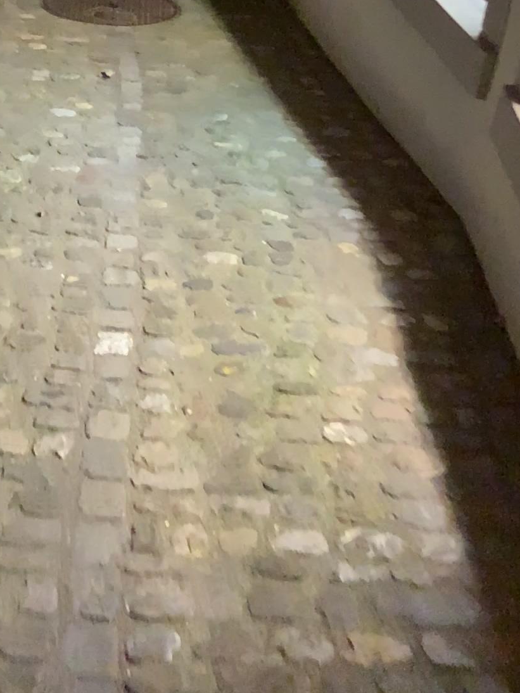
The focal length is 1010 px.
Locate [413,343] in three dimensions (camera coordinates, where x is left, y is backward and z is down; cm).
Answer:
(-35, -237, -1)

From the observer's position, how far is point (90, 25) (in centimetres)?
456

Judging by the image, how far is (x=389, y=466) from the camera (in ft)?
6.49

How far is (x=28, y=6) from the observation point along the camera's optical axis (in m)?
4.75

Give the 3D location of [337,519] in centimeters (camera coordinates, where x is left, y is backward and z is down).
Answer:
(-14, -184, 31)

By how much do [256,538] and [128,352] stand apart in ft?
2.09

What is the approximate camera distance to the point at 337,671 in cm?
155

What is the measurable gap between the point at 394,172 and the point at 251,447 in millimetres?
1606

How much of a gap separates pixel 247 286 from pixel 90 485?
0.85 m

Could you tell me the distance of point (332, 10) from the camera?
434 cm

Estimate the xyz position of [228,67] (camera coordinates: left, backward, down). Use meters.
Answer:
(0.13, -4.20, -1.18)

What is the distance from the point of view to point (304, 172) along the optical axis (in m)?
3.26

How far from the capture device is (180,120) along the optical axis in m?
3.58

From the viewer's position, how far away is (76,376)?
7.07ft

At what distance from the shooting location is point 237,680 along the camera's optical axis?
1522 millimetres
